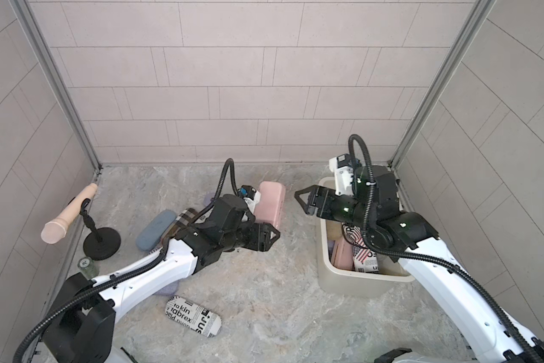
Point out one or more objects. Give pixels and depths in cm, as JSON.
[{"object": "newspaper case front", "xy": [196, 317], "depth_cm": 82.2}, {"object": "black microphone stand", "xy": [100, 244], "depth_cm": 96.9}, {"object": "green small object", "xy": [85, 264], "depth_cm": 87.5}]
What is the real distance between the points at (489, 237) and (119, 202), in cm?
110.8
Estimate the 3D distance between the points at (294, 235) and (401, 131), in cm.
56.5
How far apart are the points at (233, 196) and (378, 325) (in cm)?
55.2
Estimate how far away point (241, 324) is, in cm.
84.2
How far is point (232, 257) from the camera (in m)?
0.974
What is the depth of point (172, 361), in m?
0.785
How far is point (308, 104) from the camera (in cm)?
106.5
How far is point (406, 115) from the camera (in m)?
1.092
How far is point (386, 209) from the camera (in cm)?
55.7
